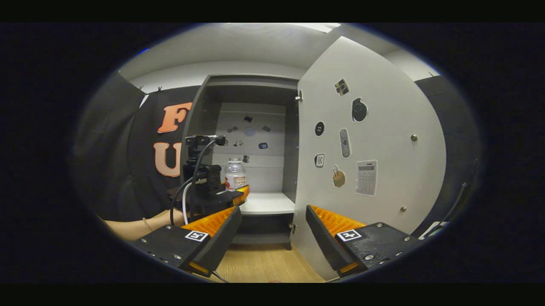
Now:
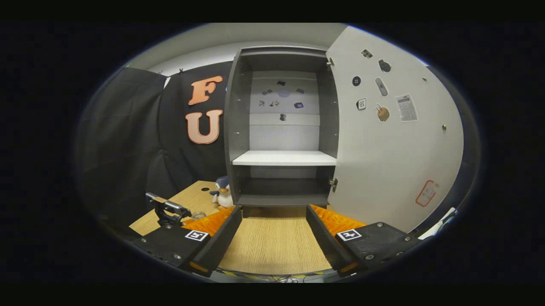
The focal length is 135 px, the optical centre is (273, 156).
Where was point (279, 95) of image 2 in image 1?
[245, 133]
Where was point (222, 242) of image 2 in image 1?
on the gripper
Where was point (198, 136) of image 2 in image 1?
[164, 168]
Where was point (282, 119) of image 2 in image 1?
[245, 160]
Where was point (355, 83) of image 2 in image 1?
[317, 131]
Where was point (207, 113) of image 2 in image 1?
[174, 145]
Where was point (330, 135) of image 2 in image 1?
[292, 180]
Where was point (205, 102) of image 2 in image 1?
[173, 132]
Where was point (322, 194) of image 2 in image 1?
[285, 233]
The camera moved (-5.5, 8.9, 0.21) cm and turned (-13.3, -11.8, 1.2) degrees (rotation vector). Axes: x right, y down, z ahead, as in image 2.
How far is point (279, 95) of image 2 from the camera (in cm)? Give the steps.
Same point in image 1: (245, 133)
Lens distortion: too large to triangulate
Estimated depth ≈ 70.9 cm
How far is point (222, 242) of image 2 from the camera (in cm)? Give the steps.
Same point in image 1: it moves with the camera, so can't triangulate
Estimated depth ≈ 7.9 cm
